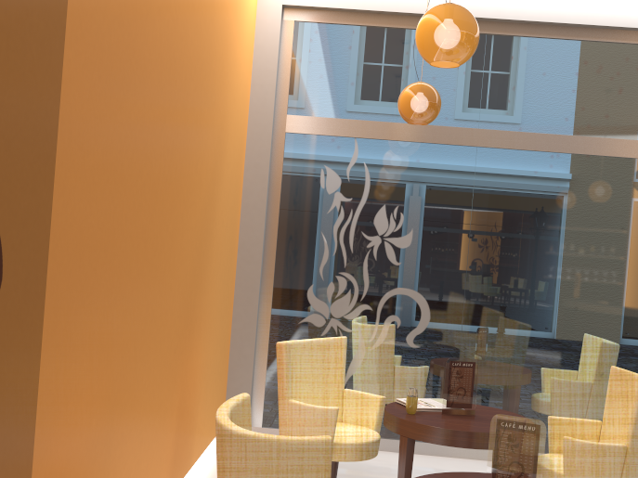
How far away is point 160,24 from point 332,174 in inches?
121

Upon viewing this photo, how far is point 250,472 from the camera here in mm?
2626

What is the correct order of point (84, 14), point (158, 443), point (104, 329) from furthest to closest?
point (158, 443), point (104, 329), point (84, 14)

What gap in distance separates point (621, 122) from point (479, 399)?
2.47m

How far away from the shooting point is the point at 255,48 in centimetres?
661

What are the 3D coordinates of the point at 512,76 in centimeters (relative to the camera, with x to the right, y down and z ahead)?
(154, -129, 659)

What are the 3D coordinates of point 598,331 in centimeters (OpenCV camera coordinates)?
(222, 74, 653)

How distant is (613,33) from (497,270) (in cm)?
208

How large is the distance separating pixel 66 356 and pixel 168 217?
1435 mm

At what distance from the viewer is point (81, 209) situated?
2.86m

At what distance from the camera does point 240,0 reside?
19.1 ft

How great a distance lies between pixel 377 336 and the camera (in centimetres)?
662

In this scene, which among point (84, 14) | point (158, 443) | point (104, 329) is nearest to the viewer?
point (84, 14)

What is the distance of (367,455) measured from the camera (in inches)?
193

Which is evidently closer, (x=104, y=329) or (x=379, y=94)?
(x=104, y=329)

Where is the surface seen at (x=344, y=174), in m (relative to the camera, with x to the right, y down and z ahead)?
(0.20, -0.52, 6.65)

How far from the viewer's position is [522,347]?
656 cm

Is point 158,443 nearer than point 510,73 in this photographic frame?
Yes

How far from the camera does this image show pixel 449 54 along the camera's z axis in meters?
3.79

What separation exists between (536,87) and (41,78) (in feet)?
16.2

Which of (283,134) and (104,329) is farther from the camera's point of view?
(283,134)

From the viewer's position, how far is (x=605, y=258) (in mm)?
6535

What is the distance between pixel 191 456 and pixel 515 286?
290 centimetres
